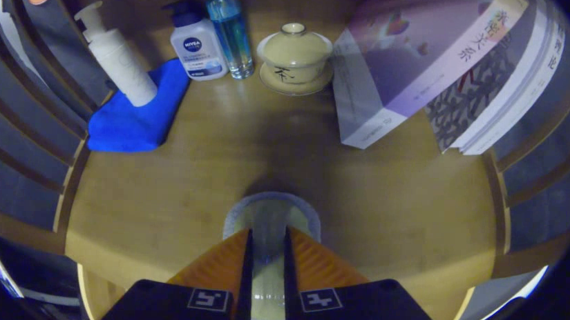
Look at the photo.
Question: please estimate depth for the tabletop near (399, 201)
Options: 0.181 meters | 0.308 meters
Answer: 0.181 meters

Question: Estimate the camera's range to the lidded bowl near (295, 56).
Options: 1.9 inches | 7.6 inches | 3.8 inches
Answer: 7.6 inches

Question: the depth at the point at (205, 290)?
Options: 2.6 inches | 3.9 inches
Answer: 2.6 inches

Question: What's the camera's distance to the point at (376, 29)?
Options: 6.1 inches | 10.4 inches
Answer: 6.1 inches

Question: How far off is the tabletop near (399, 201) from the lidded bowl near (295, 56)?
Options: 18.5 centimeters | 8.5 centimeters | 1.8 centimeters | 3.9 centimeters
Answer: 18.5 centimeters

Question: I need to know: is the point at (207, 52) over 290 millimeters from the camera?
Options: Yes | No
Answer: No

